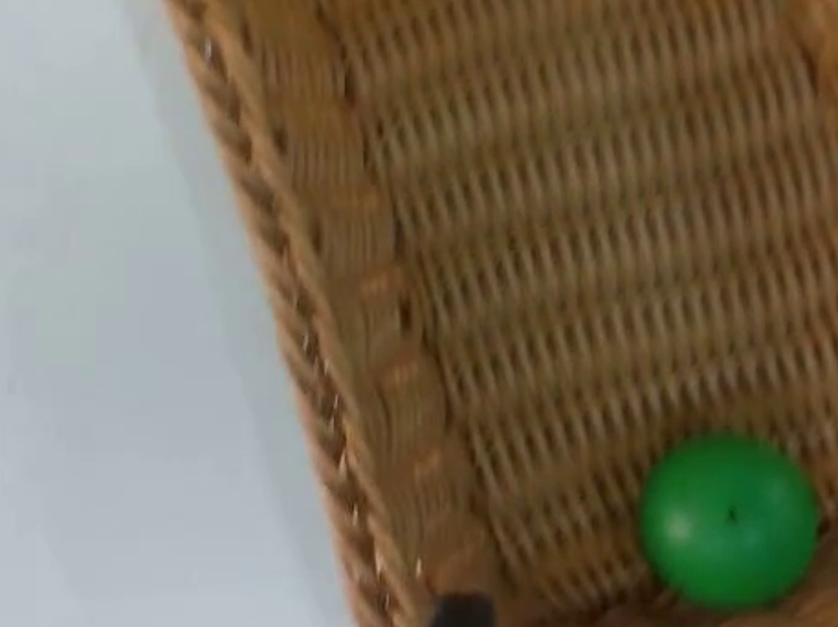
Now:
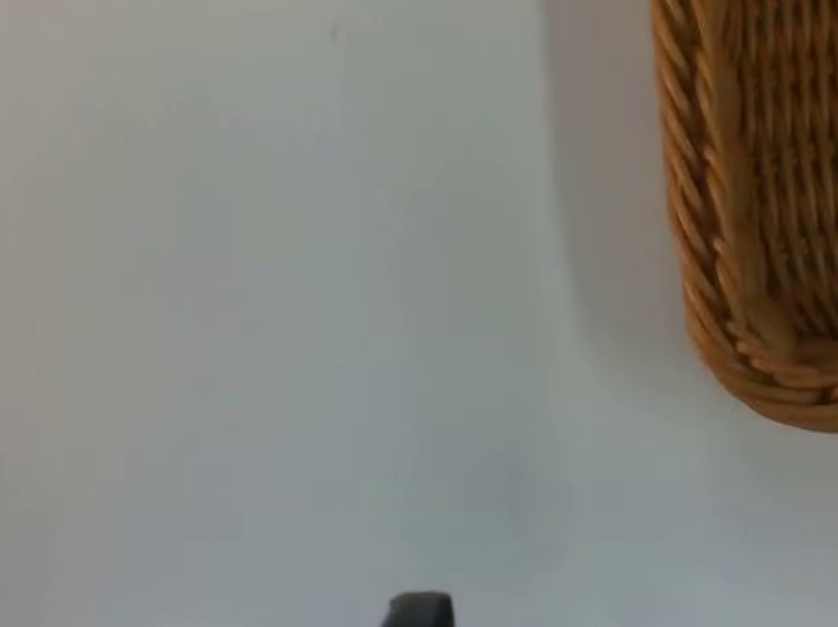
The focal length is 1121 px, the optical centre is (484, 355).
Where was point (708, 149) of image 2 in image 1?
[369, 513]
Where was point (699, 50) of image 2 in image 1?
[342, 411]
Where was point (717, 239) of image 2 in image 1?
[395, 612]
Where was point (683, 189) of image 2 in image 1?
[354, 562]
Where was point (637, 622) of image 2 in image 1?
out of view
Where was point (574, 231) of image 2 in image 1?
[305, 550]
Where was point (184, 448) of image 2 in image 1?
out of view
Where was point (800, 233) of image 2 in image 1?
[528, 513]
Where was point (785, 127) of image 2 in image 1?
[492, 405]
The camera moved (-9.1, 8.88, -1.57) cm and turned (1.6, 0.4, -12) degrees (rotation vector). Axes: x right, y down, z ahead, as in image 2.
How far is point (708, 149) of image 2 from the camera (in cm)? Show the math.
Match in image 1: (369, 513)
Lens distortion: small
Corrected for the turn = (369, 513) rotated by (-1.6, -0.4, 12) degrees = (327, 517)
Disparity in x = 327 − 708 = -381 px
Pixels from centre = 327 − 484 = -157 px
Depth = (focal length × move right − pixels from centre × move ahead) ÷ disparity = (1121 × (-9.1) − (-157) × (-1.57)) ÷ (-381) = (-10201.1 − 246.49) ÷ (-381) = -10447.59 ÷ (-381) = 27.4 cm
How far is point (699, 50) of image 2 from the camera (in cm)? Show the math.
Match in image 1: (342, 411)
Lens distortion: small
Corrected for the turn = (342, 411) rotated by (-1.6, -0.4, 12) degrees = (322, 411)
Disparity in x = 322 − 699 = -377 px
Pixels from centre = 322 − 484 = -162 px
Depth = (focal length × move right − pixels from centre × move ahead) ÷ disparity = (1121 × (-9.1) − (-162) × (-1.57)) ÷ (-377) = (-10201.1 − 254.34) ÷ (-377) = -10455.44 ÷ (-377) = 27.7 cm
